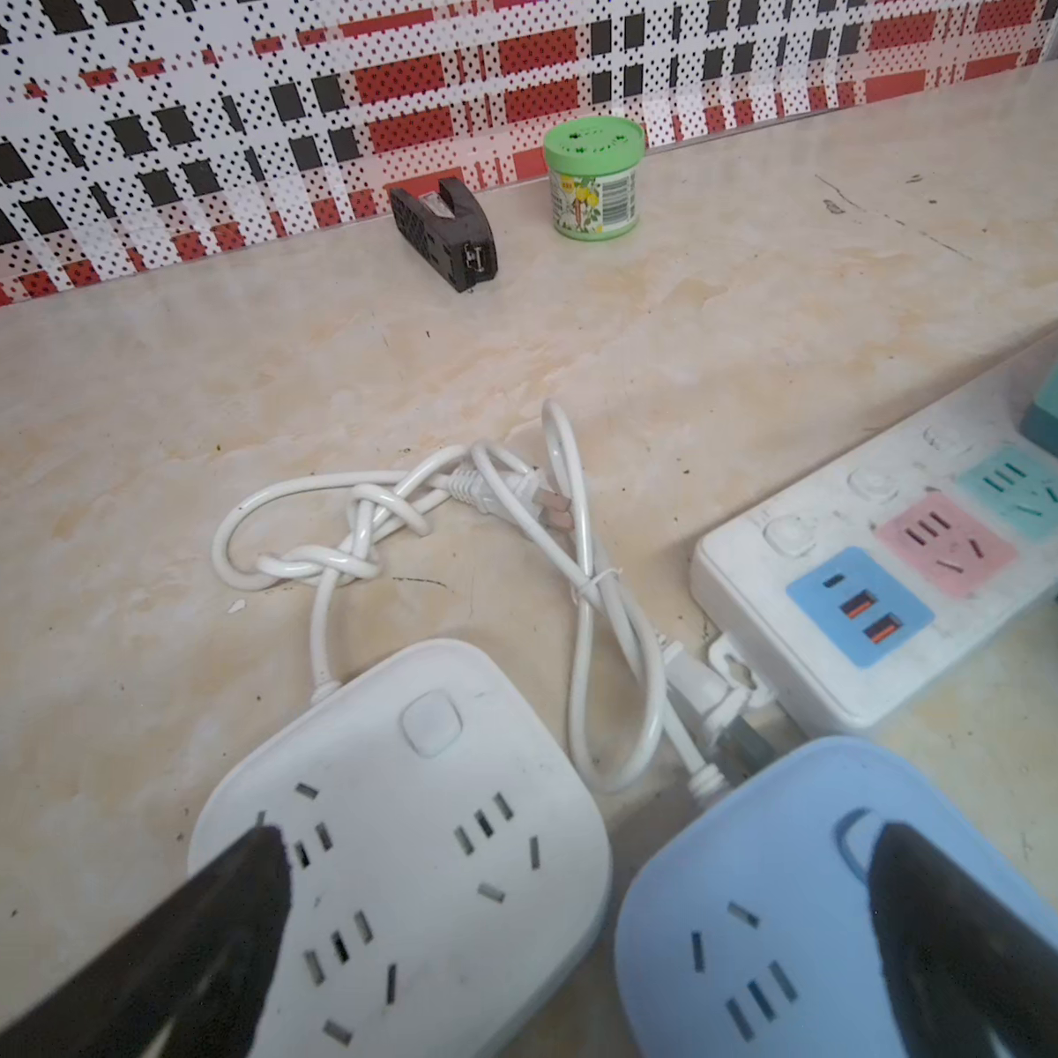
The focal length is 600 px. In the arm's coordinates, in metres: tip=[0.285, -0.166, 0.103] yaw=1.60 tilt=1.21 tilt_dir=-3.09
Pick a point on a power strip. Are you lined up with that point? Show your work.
Power strip: pixel (891, 560)
Where the gripper would land if lowered vertically: (596, 959)
Error right in the image ≈ 0.105 m
Error up in the image ≈ 0.101 m
Image right, in the arm's axes = (cos(yaw), sin(yaw)) = (cos(1.60), sin(1.60)) = (-0.029, 1.000)
Image up, in the arm's axes = (-sin(yaw), cos(yaw)) = (-1.000, -0.029)
Move = error right × image right + error up × image up = 0.105 × (-0.029, 1.000) + 0.101 × (-1.000, -0.029) = (-0.104, 0.102) m
New position = tip + move = (0.285, -0.166) + (-0.104, 0.102) = (0.181, -0.064) m
Distance to move = √((-0.104)² + 0.102²) = 0.146 m
Lined up (within 0.02 m)? 0.146 ≥ 0.02, so no
